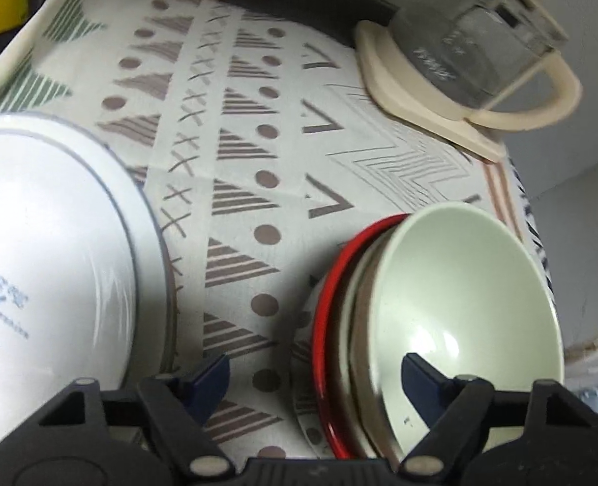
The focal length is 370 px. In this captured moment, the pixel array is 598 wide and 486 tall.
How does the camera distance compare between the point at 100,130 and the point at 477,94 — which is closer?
the point at 100,130

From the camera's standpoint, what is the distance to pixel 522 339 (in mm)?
198

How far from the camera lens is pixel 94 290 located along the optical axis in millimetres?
163

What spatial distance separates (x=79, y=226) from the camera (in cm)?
17.0

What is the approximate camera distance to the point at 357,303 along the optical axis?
0.143 metres

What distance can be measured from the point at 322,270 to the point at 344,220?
0.049 meters

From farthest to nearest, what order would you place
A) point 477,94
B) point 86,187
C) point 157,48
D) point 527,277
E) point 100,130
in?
point 477,94 → point 157,48 → point 100,130 → point 527,277 → point 86,187

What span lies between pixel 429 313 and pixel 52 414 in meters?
0.213

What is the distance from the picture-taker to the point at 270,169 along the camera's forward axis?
0.884 ft

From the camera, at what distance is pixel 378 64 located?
1.181ft

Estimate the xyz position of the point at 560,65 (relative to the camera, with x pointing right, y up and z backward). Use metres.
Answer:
(0.271, 0.197, -0.279)

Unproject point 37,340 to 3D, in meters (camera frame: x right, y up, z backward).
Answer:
(-0.141, -0.048, -0.154)

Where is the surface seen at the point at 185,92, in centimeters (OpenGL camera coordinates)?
(-9.0, 12.0, -26.3)

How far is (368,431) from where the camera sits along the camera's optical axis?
125 mm

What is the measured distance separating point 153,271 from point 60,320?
0.066 metres

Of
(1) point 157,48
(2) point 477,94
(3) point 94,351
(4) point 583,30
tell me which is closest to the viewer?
(3) point 94,351

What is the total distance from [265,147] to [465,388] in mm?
231

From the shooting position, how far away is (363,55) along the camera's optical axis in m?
0.370

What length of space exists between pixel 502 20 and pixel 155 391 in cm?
37.8

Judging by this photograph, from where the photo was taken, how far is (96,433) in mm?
61

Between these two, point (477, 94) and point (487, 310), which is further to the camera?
point (477, 94)

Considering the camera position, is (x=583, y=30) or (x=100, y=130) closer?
(x=100, y=130)

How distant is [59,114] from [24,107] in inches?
1.28
